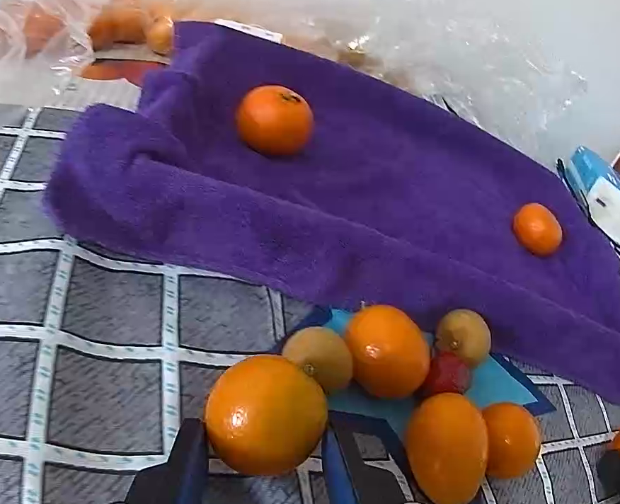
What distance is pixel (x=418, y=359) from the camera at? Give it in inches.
6.0 in.
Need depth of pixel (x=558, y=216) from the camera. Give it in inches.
Somewhere near 13.5 in.
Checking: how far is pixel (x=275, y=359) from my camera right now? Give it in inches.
Looks like 4.5 in.
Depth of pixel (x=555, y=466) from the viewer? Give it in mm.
Roughly 171 mm.
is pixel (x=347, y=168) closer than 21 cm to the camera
no
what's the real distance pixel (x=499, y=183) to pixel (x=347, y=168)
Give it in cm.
16.9 cm
